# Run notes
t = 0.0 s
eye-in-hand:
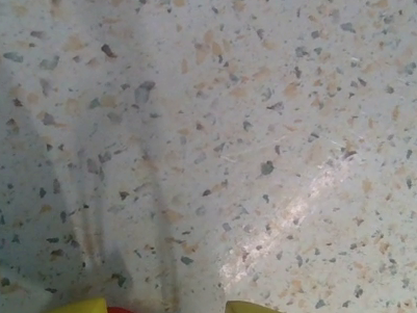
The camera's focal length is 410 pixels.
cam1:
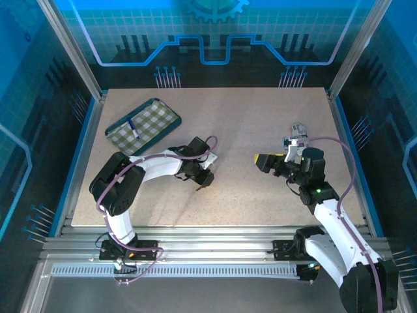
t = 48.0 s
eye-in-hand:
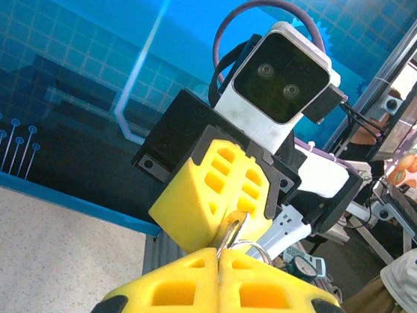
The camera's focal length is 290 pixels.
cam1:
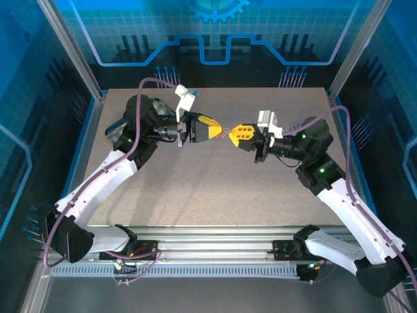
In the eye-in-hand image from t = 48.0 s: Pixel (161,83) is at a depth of 656mm.
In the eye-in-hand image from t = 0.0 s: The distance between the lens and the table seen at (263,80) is 103mm.
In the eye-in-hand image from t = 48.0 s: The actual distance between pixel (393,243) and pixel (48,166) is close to 3573mm.
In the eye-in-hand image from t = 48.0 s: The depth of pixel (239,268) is 79mm.
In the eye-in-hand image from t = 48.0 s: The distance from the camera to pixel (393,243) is 3143mm.
